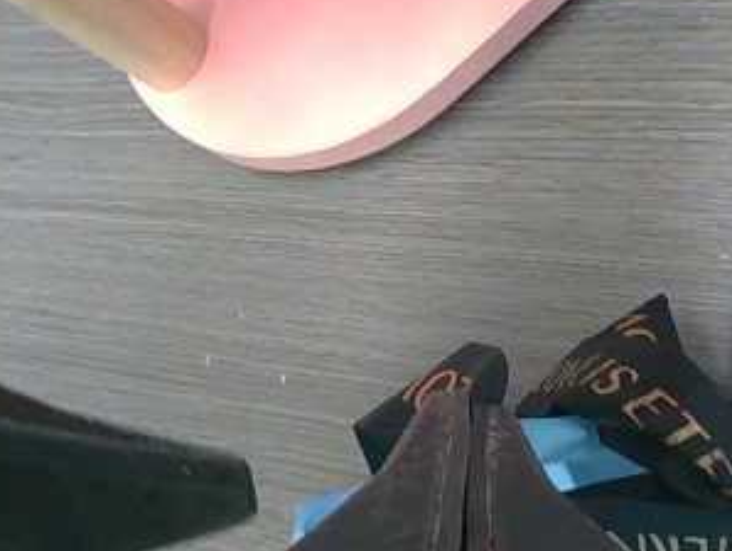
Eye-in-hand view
How far from the camera would you say the surface at (106,242) is? Use a full sentence. Answer: The surface at (106,242) appears at a camera distance of 40.5 centimetres.
Is the distance from the camera to the surface at (52,441) smaller than the distance from the camera to the surface at (141,426)? Answer: Yep.
Tell me if the surface at (443,97) is beyond 20 centimetres from the camera. Answer: Yep.
From where this photo was taken, how far away is the surface at (335,360)? Use a full sentence. Answer: The image puts the surface at (335,360) at a depth of 34.2 centimetres.
Checking: how far is the surface at (141,426) from the surface at (106,242)? Use a full sentence. Answer: The actual distance between the surface at (141,426) and the surface at (106,242) is close to 7.9 centimetres.
Range to the surface at (271,318)? Use a full sentence. Answer: From where the picture was taken, the surface at (271,318) is about 35.9 centimetres away.
depth of the surface at (119,8)
Use a full sentence. Answer: The image puts the surface at (119,8) at a depth of 33.2 centimetres.
Estimate the true distance between the surface at (52,441) and the surface at (443,97). Use a full sentence. Answer: The surface at (443,97) lies at a distance from the surface at (52,441) of about 20.5 centimetres.
